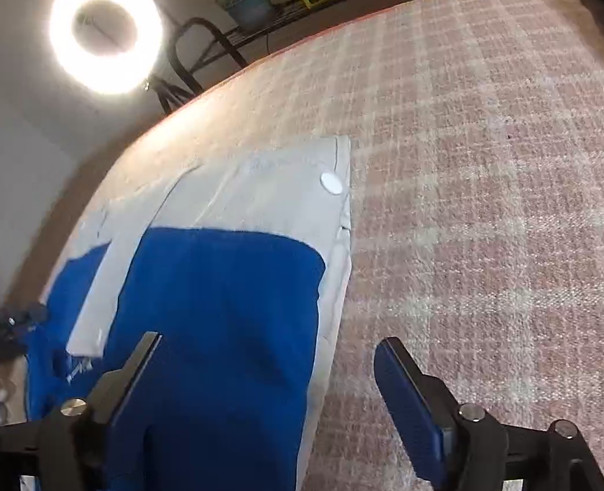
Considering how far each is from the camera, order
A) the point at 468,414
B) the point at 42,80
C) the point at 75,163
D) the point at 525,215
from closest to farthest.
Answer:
the point at 468,414 → the point at 525,215 → the point at 42,80 → the point at 75,163

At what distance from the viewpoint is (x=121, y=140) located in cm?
207.0

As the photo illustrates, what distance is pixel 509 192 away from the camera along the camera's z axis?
16.5 centimetres

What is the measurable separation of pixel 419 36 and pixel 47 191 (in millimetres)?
3029

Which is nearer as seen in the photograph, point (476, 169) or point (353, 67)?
point (476, 169)

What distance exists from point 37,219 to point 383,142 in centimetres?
296.2

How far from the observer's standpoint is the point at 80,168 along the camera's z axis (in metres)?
2.386

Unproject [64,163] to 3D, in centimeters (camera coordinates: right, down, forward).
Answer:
(-200.2, -70.1, 250.6)

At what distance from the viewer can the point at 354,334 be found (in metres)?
0.176

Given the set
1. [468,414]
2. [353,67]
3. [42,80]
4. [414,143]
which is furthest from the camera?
[42,80]

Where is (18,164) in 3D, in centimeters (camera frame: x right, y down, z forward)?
(-223.8, -64.7, 214.7)

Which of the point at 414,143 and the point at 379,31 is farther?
the point at 379,31

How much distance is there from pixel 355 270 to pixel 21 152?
10.185 ft

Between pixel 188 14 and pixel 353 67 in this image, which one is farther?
pixel 188 14

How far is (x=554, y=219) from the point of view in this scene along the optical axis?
0.143 meters

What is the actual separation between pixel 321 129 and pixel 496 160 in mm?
151

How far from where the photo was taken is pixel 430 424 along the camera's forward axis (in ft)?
0.223

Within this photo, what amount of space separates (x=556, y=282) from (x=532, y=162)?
2.91 inches

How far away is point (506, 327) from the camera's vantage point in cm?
13.4

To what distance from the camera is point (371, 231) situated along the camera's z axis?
0.204 metres

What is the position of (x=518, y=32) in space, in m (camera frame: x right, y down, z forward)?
(0.190, -0.177, 0.223)

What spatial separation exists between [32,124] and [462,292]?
3184mm

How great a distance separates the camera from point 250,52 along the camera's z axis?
133.0 cm
